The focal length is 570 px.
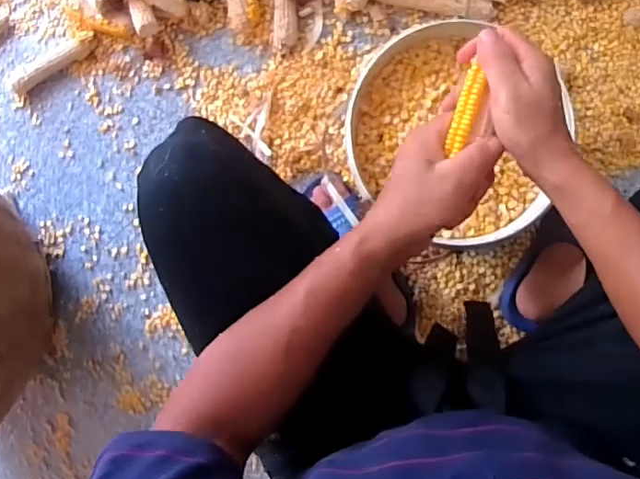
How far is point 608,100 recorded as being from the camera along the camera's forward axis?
2.487 feet

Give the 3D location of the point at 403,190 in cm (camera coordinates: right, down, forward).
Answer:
(6.2, -3.6, 41.6)

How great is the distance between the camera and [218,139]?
0.470m

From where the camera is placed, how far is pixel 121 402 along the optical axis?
3.147ft

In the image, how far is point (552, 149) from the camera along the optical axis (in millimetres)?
393

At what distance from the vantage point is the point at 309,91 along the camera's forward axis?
84.9cm

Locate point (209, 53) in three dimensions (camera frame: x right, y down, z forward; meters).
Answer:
(-0.194, -0.292, 0.893)

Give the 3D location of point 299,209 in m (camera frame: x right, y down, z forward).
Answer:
(-0.019, -0.027, 0.533)

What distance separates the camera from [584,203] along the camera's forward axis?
38.9 centimetres

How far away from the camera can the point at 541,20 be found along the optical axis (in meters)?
0.782

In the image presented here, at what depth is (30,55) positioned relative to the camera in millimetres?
976

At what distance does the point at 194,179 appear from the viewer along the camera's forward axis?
1.457ft

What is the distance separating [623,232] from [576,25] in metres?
0.546
